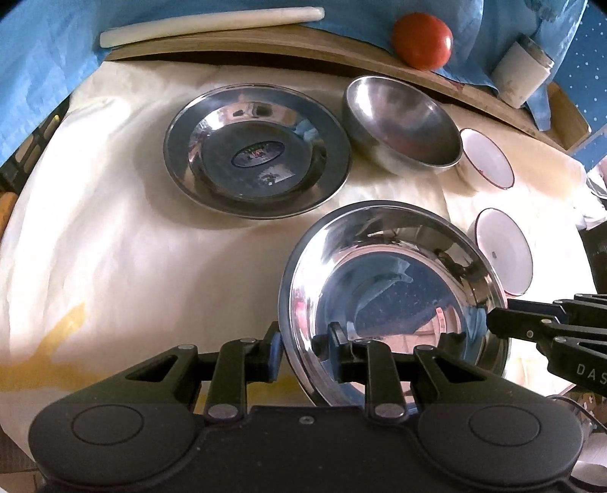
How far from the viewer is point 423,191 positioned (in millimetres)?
259

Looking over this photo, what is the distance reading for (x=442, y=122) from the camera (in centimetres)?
24.5

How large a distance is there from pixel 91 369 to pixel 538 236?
19.41 inches

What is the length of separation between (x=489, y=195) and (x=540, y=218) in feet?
0.389

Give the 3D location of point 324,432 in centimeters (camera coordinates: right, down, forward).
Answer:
(0.4, 3.8, 5.5)

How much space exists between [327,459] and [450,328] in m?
0.167

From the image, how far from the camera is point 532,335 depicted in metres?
0.126

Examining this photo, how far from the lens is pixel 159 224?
191 millimetres

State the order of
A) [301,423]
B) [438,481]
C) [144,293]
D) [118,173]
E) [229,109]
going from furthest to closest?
[229,109] → [118,173] → [144,293] → [301,423] → [438,481]

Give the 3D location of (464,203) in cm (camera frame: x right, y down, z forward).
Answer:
(17.0, -6.2, 26.9)

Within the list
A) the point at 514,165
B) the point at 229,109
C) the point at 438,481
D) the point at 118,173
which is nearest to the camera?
the point at 438,481

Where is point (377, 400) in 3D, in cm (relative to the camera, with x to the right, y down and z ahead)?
(1.8, 3.6, 6.6)

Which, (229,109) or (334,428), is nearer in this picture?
(334,428)

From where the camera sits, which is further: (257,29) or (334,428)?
(257,29)

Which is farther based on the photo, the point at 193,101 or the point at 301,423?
the point at 193,101

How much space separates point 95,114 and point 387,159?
28.5 cm

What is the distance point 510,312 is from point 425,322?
61mm

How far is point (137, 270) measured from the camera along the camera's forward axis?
0.574 feet

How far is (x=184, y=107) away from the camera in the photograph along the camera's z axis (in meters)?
0.210

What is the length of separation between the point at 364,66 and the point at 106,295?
12.13 inches

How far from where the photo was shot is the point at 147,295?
0.171 meters

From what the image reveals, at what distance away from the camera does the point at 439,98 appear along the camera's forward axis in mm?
302

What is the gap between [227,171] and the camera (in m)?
0.223
